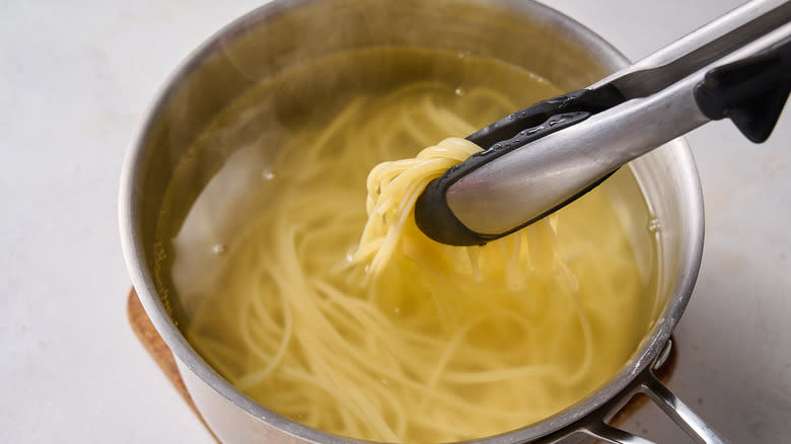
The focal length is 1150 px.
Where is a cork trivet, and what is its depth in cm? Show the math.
Position in the image: (180, 386)
Opposite edges: (139, 338), (666, 378)
Apparent size = √((666 − 139)² + (378 − 338)²) = 529 px
Actual size ≈ 20.0 cm
Distance = focal length × actual size / apparent size = 1150 × 20.0 / 529 = 43.5 cm
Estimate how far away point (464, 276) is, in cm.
43.3
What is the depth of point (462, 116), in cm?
48.2
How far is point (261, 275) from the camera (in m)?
0.433
